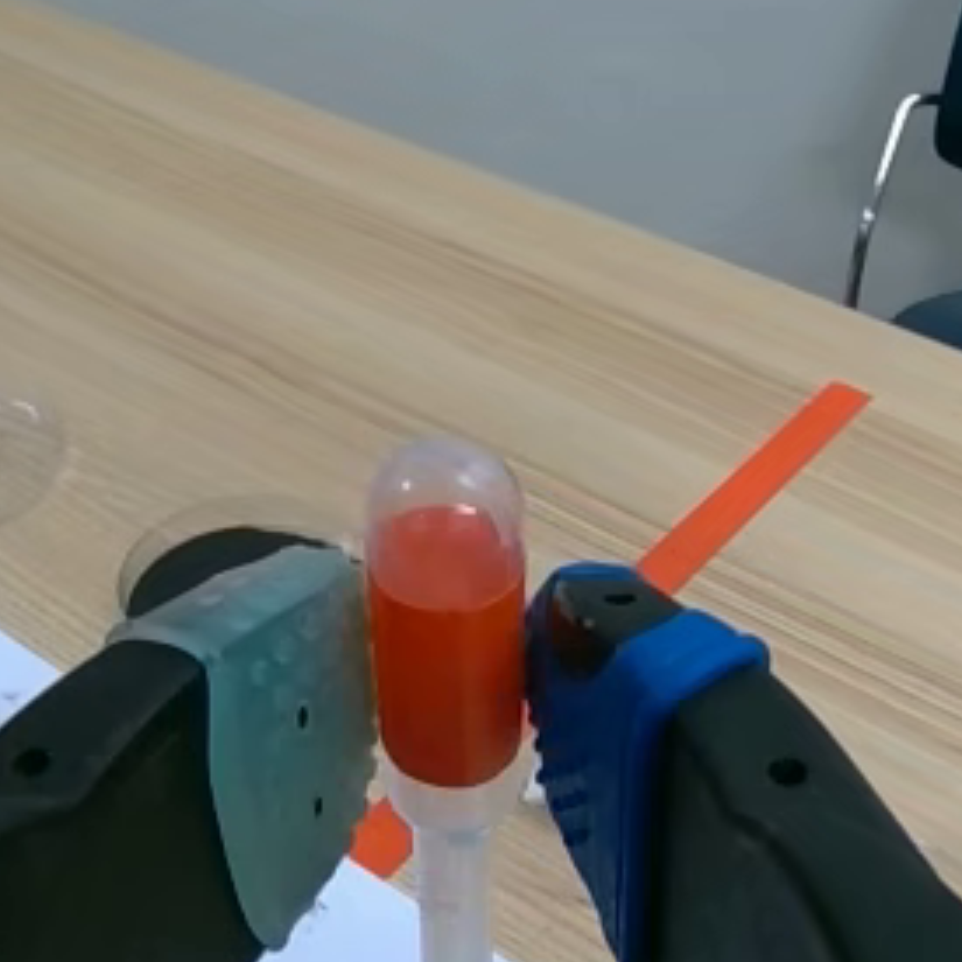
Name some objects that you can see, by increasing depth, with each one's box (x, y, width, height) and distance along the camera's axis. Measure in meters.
orange tape strip: [350, 385, 521, 493], 0.403 m
clear petri dish: [115, 493, 249, 123], 0.507 m

